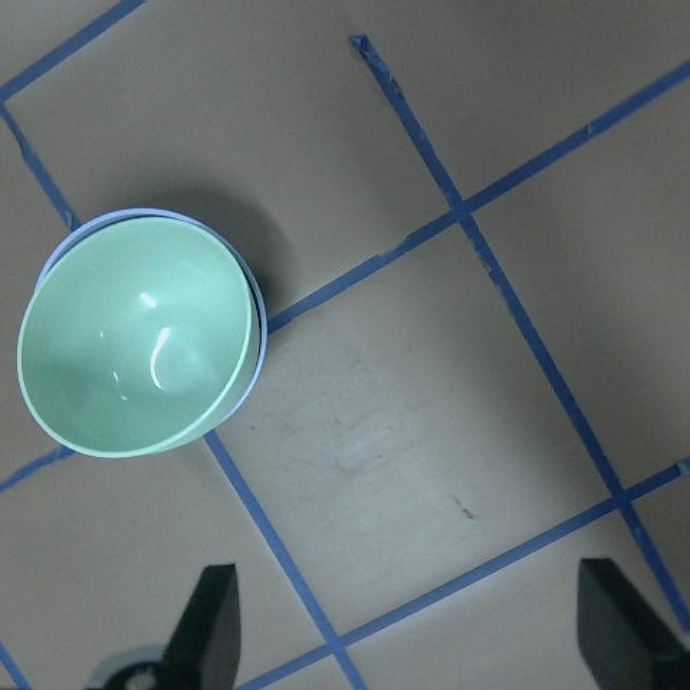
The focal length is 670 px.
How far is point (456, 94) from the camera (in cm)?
45.4
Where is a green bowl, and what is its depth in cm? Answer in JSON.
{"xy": [140, 341], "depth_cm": 47.5}
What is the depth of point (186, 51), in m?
0.460
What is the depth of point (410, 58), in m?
0.452
